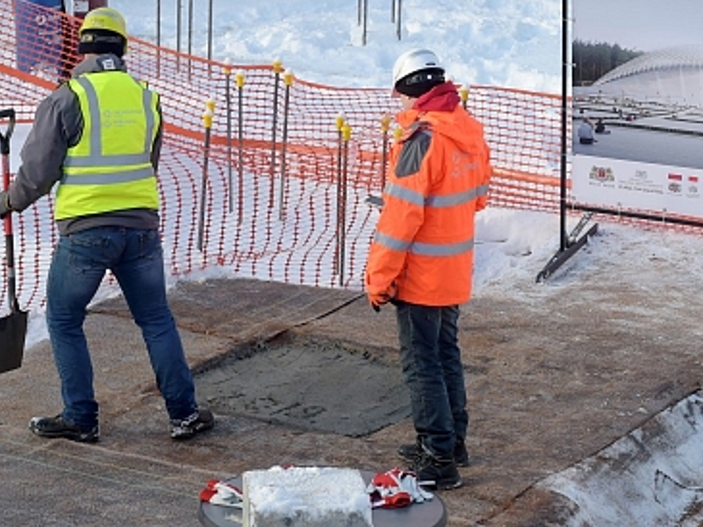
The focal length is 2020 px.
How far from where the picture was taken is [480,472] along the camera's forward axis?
8.22m

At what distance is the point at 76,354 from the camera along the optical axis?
8340mm

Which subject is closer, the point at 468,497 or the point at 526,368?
the point at 468,497

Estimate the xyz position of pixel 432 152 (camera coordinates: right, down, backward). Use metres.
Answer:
(0.31, -0.43, -7.74)

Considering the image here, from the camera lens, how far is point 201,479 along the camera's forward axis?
7787 millimetres

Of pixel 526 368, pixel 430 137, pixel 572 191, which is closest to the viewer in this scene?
pixel 430 137

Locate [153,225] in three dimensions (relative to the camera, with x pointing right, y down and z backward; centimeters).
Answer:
(-83, -16, -840)

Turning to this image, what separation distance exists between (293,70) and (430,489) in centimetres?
814

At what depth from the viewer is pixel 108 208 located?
823cm

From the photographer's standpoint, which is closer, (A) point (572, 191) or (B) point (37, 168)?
(B) point (37, 168)

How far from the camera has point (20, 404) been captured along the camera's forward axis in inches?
354

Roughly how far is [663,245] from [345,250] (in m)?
1.87

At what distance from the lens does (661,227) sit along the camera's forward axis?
37.8 feet

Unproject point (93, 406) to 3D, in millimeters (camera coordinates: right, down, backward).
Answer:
(-1080, 601, -8435)

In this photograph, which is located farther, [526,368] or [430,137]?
[526,368]

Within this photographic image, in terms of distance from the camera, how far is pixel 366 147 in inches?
522

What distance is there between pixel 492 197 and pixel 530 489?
15.9 feet

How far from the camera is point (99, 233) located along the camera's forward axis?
824 centimetres

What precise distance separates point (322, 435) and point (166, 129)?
5135 millimetres

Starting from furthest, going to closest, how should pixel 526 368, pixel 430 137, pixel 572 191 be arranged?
pixel 572 191 → pixel 526 368 → pixel 430 137

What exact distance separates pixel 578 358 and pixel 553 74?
18.2 feet

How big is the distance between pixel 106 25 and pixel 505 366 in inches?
106

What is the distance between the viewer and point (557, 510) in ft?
25.6
